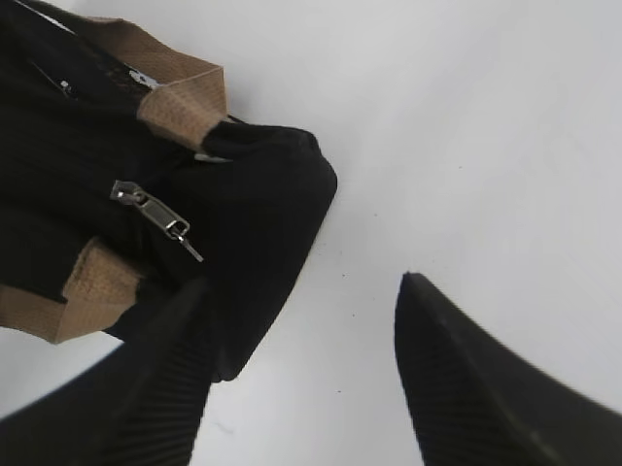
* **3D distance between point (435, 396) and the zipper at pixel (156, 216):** 116 millimetres
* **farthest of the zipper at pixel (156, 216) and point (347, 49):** point (347, 49)
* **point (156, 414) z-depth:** 76 millimetres
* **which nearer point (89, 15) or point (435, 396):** point (435, 396)
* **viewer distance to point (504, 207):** 365 millimetres
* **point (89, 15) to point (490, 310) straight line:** 370 millimetres
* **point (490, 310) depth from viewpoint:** 358 millimetres
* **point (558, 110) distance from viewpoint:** 373 millimetres
